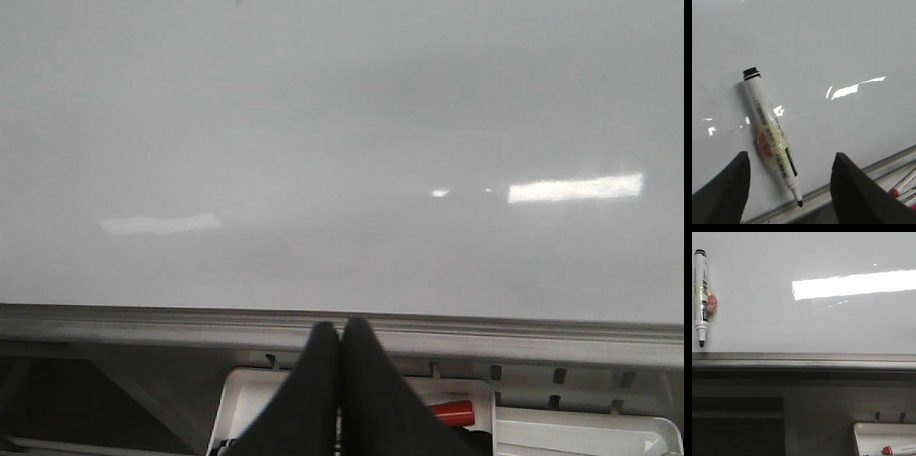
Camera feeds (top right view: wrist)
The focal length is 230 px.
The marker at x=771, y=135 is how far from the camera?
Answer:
21 cm.
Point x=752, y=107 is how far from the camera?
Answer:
22 cm.
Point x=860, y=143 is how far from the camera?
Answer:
28 cm.
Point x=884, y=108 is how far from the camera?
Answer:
29 cm.
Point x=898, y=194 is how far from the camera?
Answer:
45 cm.
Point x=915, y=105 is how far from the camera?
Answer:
32 cm.
